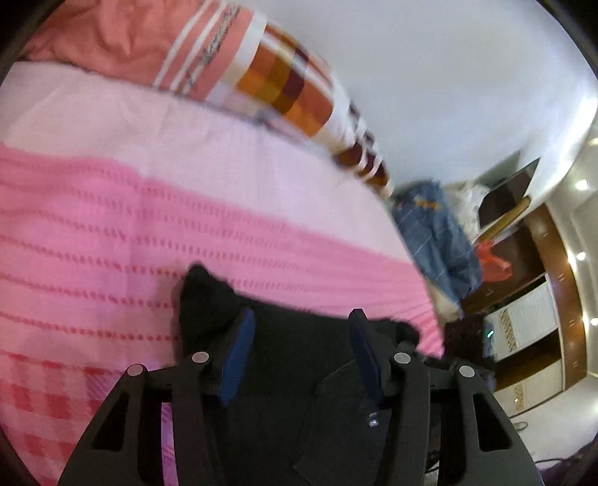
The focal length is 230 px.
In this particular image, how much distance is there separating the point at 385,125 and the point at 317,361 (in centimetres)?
62.8

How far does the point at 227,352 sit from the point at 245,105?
0.986 ft

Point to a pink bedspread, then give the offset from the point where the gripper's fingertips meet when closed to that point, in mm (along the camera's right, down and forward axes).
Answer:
(112, 224), offset (-117, -52, -23)

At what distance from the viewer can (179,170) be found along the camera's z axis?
167 mm

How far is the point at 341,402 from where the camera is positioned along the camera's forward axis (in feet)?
0.509

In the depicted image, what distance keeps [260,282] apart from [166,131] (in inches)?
6.76

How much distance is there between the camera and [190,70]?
180 mm

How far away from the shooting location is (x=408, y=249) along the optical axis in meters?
0.730

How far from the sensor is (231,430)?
9.4cm

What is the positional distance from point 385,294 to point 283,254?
208mm

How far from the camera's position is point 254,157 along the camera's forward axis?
0.845 feet

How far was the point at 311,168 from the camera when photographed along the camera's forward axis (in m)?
0.361

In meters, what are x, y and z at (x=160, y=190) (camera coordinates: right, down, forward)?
(-0.105, -0.047, 0.146)

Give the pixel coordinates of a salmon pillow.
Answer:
[123,41]

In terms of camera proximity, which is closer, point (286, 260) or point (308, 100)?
point (286, 260)

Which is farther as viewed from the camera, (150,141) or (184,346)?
(150,141)

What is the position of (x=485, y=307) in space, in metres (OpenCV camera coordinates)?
(3.100, 0.930, 2.802)

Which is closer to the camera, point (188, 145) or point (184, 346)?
point (184, 346)

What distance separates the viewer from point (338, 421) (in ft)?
0.469

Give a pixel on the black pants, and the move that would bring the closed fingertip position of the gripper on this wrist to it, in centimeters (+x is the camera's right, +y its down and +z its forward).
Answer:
[299, 344], offset (0.0, 3.4, 3.1)
